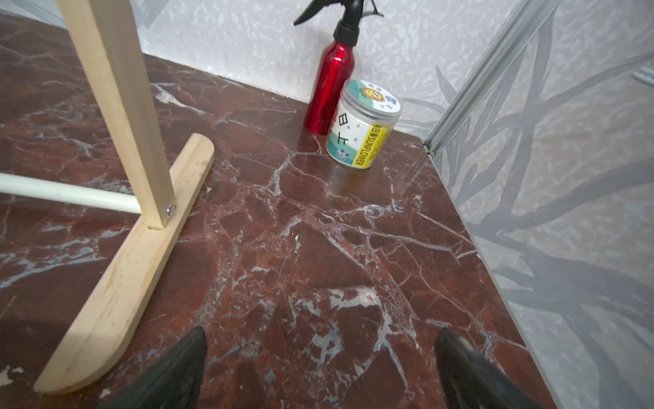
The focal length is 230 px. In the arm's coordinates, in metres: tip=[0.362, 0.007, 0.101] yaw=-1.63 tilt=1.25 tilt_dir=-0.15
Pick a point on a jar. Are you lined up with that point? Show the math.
Jar: pixel (369, 111)
Going straight down, the gripper lands at: (285, 382)
Gap right in the picture ≈ 0.061 m
Gap up in the picture ≈ 0.242 m
Picture right, in the arm's axes = (cos(yaw), sin(yaw)) = (cos(-1.63), sin(-1.63)) = (-0.059, -0.998)
Picture up, in the arm's axes = (-sin(yaw), cos(yaw)) = (0.998, -0.059)
Move = gap right * picture right + gap up * picture up = 0.061 * (-0.059, -0.998) + 0.242 * (0.998, -0.059) = (0.238, -0.075) m
Target = tip + move = (0.362, 0.007) + (0.238, -0.075) = (0.600, -0.068) m
Length of the move = sqrt(0.238^2 + (-0.075)^2) = 0.250 m
Lined up (within 0.02 m)? 0.250 >= 0.02, so no
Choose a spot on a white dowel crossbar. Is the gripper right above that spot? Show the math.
White dowel crossbar: pixel (105, 198)
Going straight down, the gripper lands at: (285, 382)
Gap right in the picture ≈ -0.157 m
Gap up in the picture ≈ 0.098 m
Picture right, in the arm's axes = (cos(yaw), sin(yaw)) = (cos(-1.63), sin(-1.63)) = (-0.059, -0.998)
Picture up, in the arm's axes = (-sin(yaw), cos(yaw)) = (0.998, -0.059)
Move = gap right * picture right + gap up * picture up = -0.157 * (-0.059, -0.998) + 0.098 * (0.998, -0.059) = (0.107, 0.151) m
Target = tip + move = (0.362, 0.007) + (0.107, 0.151) = (0.469, 0.158) m
Length of the move = sqrt(0.107^2 + 0.151^2) = 0.185 m
Lined up (within 0.02 m)? 0.185 >= 0.02, so no
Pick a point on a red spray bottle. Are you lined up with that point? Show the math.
Red spray bottle: pixel (337, 60)
Going straight down, the gripper lands at: (285, 382)
Gap right in the picture ≈ 0.016 m
Gap up in the picture ≈ 0.305 m
Picture right, in the arm's axes = (cos(yaw), sin(yaw)) = (cos(-1.63), sin(-1.63)) = (-0.059, -0.998)
Picture up, in the arm's axes = (-sin(yaw), cos(yaw)) = (0.998, -0.059)
Move = gap right * picture right + gap up * picture up = 0.016 * (-0.059, -0.998) + 0.305 * (0.998, -0.059) = (0.303, -0.034) m
Target = tip + move = (0.362, 0.007) + (0.303, -0.034) = (0.665, -0.027) m
Length of the move = sqrt(0.303^2 + (-0.034)^2) = 0.305 m
Lined up (within 0.02 m)? 0.305 >= 0.02, so no
